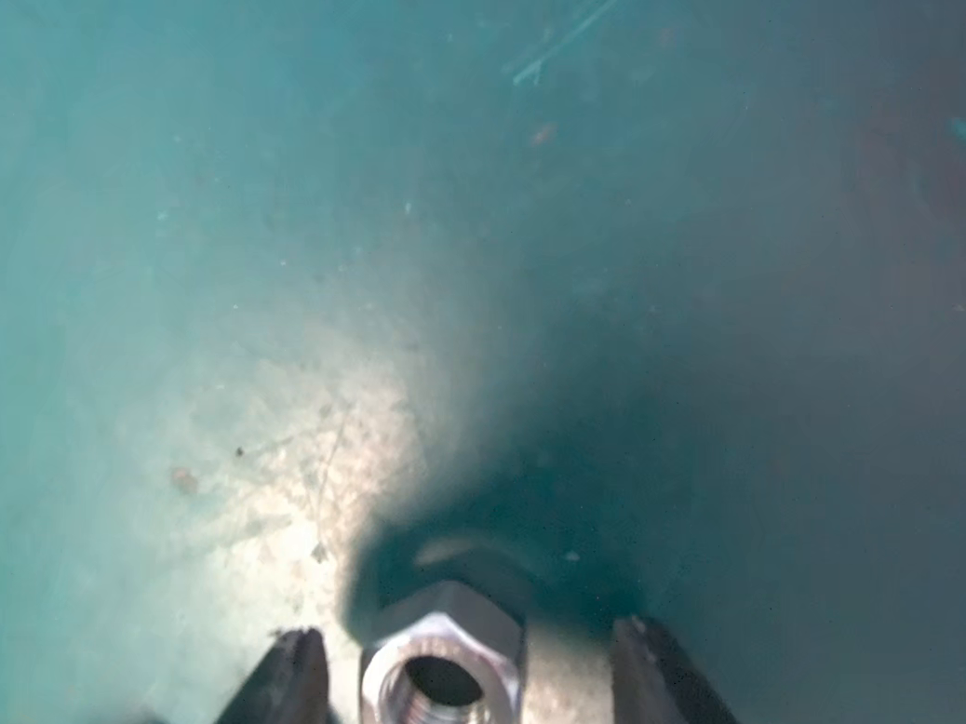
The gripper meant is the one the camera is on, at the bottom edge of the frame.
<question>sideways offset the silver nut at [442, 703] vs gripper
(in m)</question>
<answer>left by 0.006</answer>
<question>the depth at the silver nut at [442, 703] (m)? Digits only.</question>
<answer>0.098</answer>
